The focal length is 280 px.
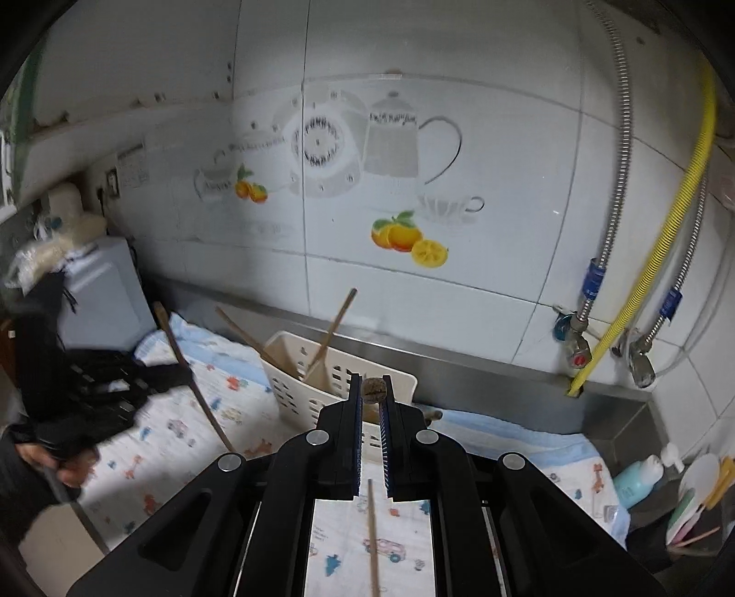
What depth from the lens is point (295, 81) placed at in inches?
10.38

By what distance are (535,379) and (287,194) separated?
449mm

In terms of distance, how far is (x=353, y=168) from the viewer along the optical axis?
314 mm

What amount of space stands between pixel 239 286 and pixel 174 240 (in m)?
0.20

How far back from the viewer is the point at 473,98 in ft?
0.73

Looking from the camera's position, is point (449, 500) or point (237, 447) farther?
point (237, 447)

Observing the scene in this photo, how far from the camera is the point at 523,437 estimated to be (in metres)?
0.39

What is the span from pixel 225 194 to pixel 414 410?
44.6 cm

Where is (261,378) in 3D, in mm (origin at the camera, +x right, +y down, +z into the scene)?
(-193, 121, 485)

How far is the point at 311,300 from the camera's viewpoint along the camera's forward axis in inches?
17.68

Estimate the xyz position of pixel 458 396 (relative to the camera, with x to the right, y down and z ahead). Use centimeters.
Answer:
(14.5, 13.3, 41.8)

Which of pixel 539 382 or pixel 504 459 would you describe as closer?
pixel 504 459

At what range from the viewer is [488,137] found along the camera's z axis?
0.24m

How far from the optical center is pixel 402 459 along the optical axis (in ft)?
0.24

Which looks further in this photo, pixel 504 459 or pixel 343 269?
pixel 343 269

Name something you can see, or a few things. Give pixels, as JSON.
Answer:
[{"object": "dark chopstick", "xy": [198, 391]}, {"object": "white appliance", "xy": [106, 294]}]

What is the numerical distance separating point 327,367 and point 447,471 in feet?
1.08

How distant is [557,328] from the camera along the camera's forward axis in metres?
0.32
